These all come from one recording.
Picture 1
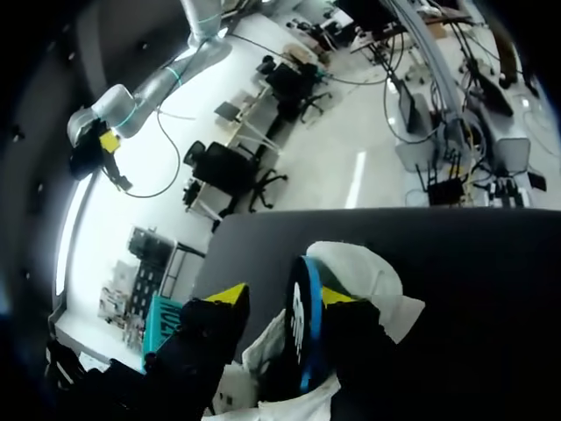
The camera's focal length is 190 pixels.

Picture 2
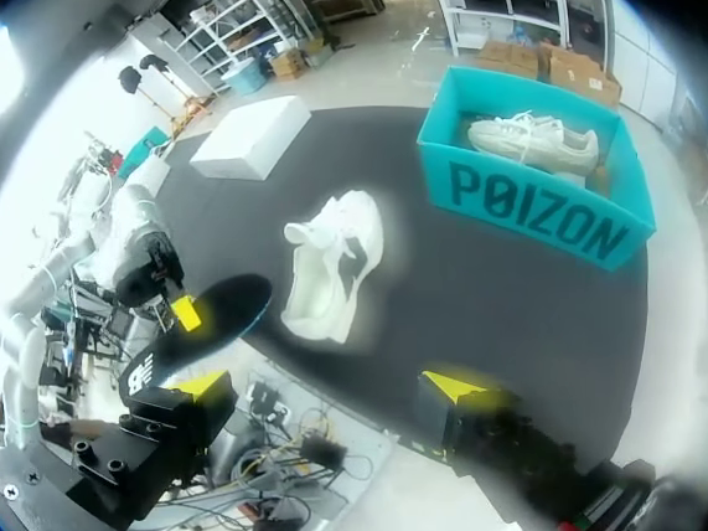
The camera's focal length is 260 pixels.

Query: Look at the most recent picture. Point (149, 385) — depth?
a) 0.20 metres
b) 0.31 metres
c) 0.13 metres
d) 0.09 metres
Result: a)
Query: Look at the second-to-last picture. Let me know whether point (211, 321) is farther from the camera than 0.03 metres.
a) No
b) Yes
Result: b)
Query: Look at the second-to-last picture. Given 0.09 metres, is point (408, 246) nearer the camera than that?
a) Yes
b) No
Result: b)
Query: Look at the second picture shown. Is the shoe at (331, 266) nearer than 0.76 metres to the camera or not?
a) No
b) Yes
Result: b)
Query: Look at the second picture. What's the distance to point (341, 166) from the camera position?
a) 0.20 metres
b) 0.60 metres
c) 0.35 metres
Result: b)
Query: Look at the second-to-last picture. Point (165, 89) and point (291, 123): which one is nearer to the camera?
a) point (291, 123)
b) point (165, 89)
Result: b)
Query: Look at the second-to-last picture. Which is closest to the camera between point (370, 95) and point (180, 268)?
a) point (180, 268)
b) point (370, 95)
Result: b)
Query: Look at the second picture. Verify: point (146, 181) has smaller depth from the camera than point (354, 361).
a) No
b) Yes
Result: a)
